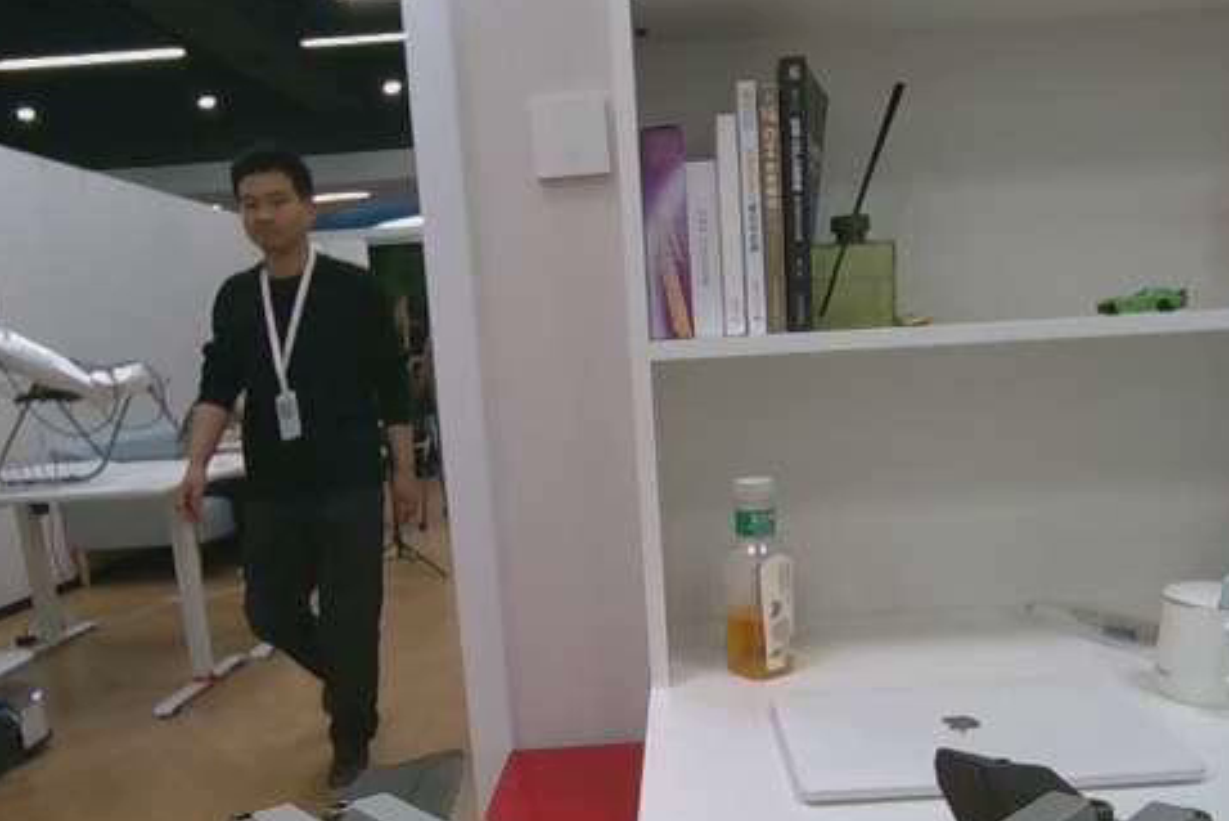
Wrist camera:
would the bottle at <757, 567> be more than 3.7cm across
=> yes
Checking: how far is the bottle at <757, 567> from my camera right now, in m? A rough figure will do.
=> 1.01m
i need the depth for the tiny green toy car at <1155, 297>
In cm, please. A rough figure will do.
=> 99cm
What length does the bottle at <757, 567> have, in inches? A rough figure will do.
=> 8in
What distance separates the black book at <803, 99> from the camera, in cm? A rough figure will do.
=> 96cm
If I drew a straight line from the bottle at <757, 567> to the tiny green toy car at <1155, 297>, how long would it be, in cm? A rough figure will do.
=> 47cm
